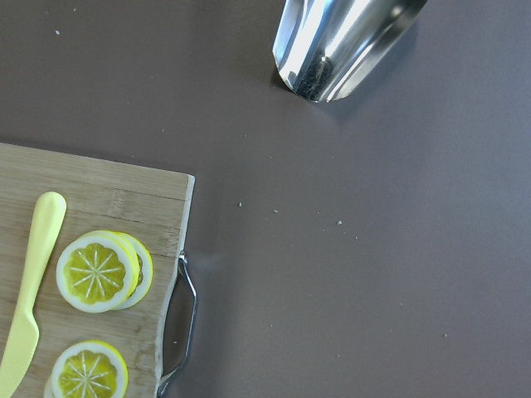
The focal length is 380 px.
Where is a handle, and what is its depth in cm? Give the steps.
Location: (51, 206)
Edges: (24, 309), (54, 192)
Size in the image = sqrt((54 - 24)^2 + (309 - 192)^2) = 121 px
Real size: about 9.4 cm
Depth = focal length * real size / size in the image = 380 * 9.4 / 121 = 29.5 cm
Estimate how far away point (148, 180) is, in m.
0.30
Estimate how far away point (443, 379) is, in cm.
30.7
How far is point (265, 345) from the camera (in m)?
0.31
